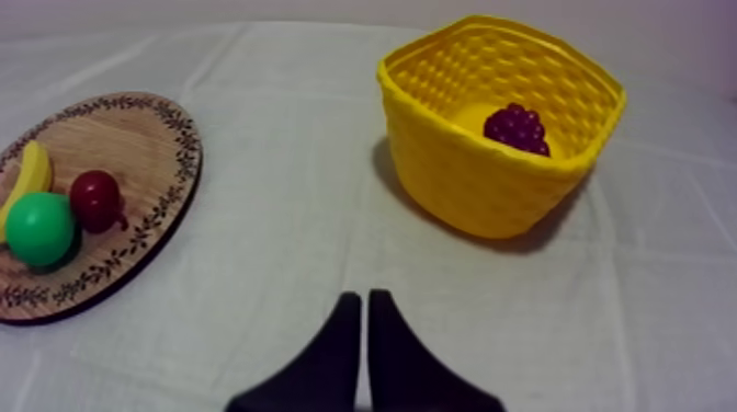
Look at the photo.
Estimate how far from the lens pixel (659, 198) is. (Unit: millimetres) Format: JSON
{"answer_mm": 395}

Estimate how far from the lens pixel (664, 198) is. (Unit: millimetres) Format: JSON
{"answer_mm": 396}

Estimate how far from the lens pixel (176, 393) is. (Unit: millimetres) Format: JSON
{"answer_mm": 234}

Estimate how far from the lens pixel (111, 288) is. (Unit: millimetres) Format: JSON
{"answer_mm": 278}

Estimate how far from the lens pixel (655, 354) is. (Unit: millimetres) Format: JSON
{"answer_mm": 274}

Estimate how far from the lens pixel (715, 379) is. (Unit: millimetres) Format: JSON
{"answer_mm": 255}

